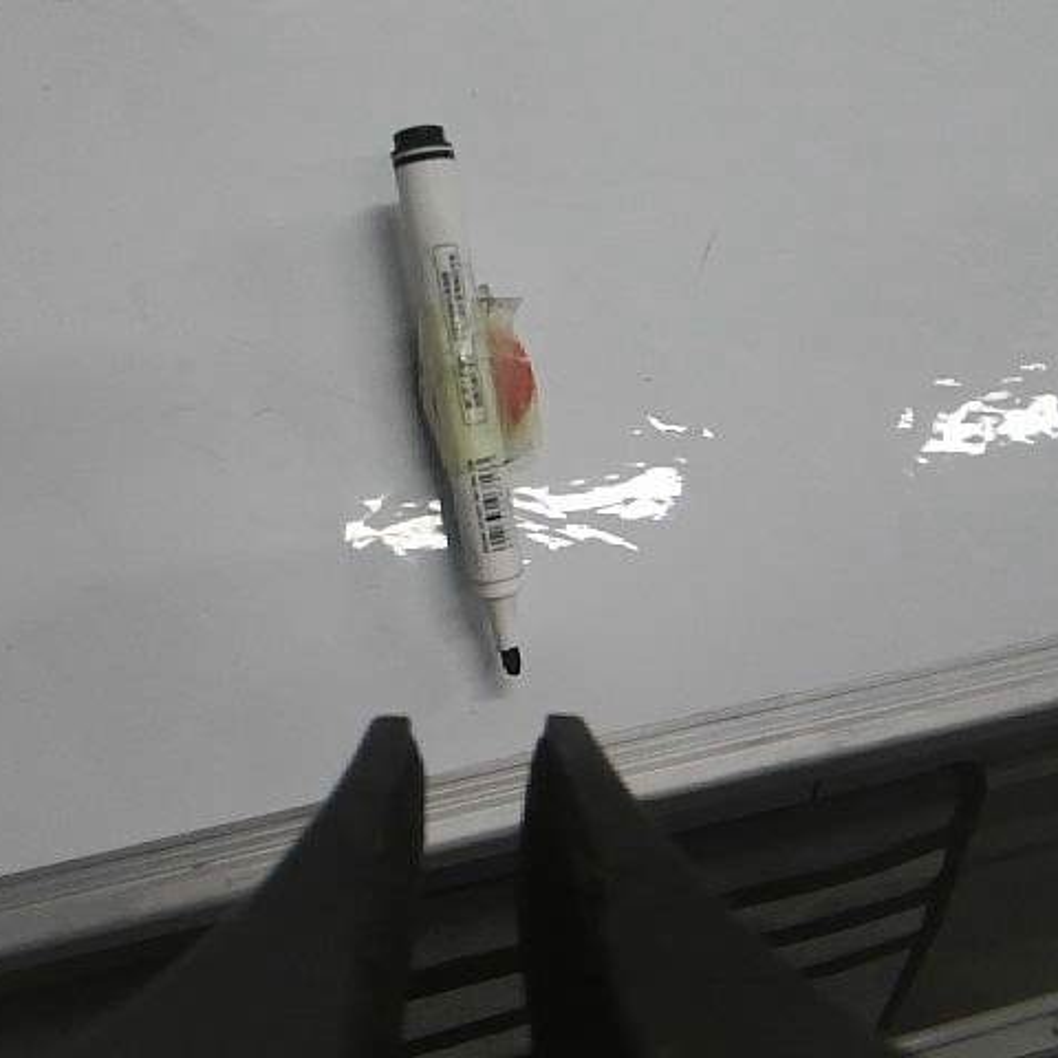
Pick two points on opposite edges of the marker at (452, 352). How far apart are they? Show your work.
Physical size: about 13.0 cm
Opposite edges: (418, 126), (499, 651)
Apparent size = sqrt((499 - 418)^2 + (651 - 126)^2) = 531 px
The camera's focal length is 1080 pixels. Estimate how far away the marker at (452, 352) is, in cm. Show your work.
Distance = focal length * physical size / apparent size = 1080 * 13.0 / 531 = 26.4 cm
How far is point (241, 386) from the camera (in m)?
0.278
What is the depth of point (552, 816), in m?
0.094
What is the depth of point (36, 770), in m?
0.270
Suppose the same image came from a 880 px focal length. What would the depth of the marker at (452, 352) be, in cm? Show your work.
Distance = focal length * physical size / apparent size = 880 * 13.0 / 531 = 21.5 cm
